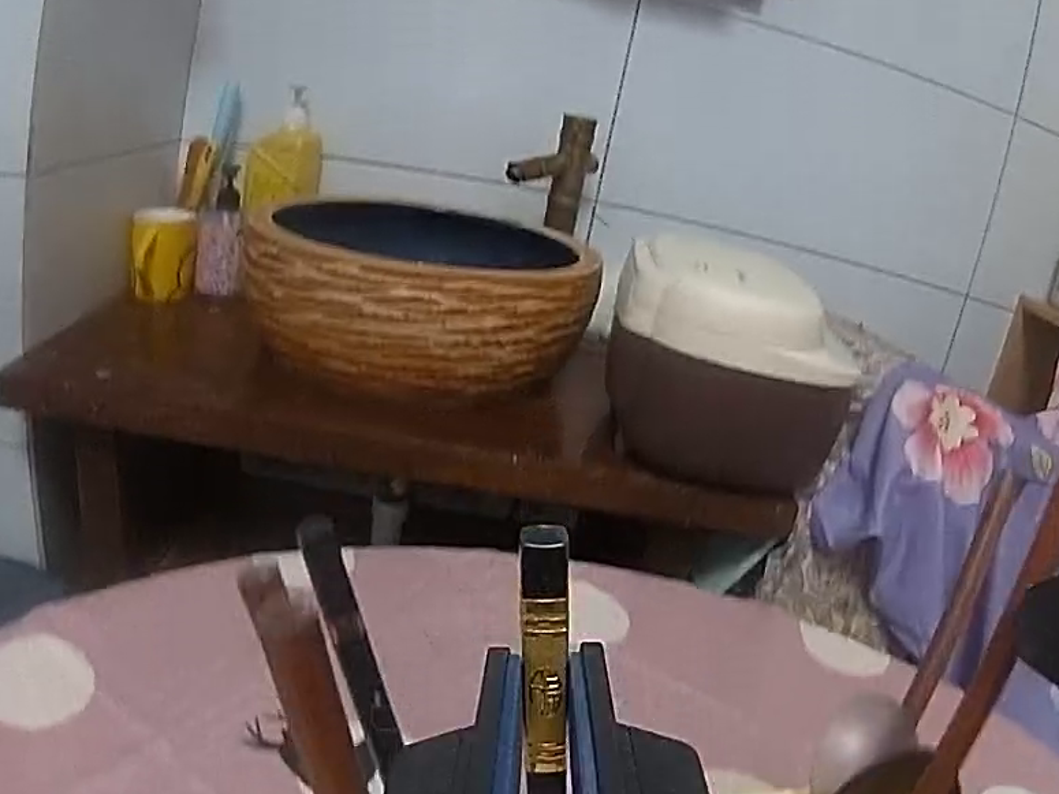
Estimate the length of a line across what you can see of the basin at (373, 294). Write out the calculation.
Physical span ≈ 33.9 cm
Edges: (245, 275), (583, 329)
Apparent span = √((583 - 245)² + (329 - 275)²) = 342 px
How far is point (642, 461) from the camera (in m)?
0.777
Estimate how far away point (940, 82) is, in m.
1.034
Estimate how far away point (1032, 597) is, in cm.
13.9
